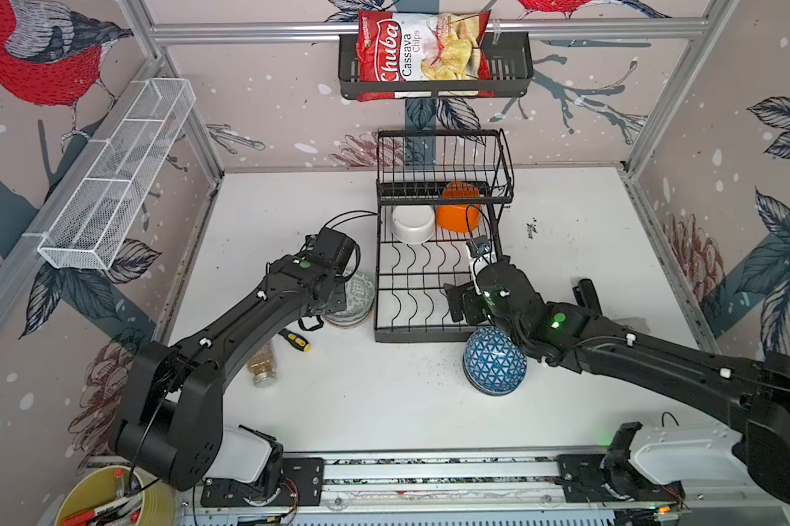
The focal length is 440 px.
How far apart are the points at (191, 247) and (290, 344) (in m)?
0.430
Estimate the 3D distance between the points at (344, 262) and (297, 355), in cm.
29.7
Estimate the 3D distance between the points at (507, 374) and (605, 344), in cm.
32.4
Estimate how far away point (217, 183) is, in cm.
126.8
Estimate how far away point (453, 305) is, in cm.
74.2
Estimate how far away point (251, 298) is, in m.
0.555
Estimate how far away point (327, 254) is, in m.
0.691
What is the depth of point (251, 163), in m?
1.263
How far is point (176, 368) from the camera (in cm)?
45.9
